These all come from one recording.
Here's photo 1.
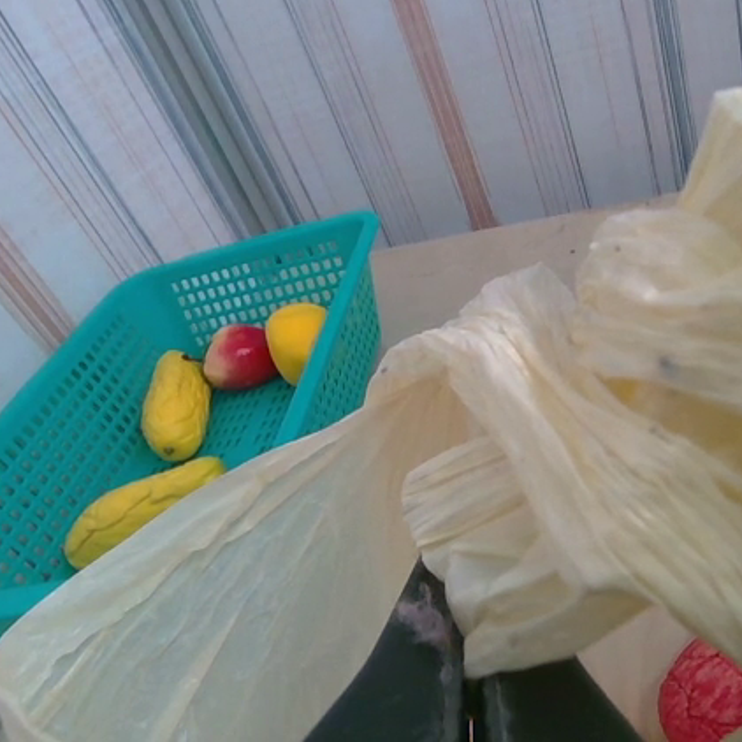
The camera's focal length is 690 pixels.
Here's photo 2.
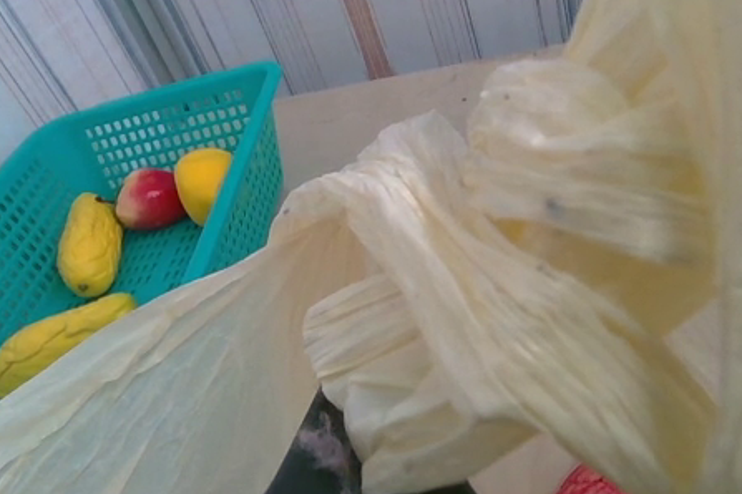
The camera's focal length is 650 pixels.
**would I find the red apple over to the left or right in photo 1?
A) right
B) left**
B

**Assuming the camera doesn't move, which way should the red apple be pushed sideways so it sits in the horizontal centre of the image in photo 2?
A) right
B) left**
A

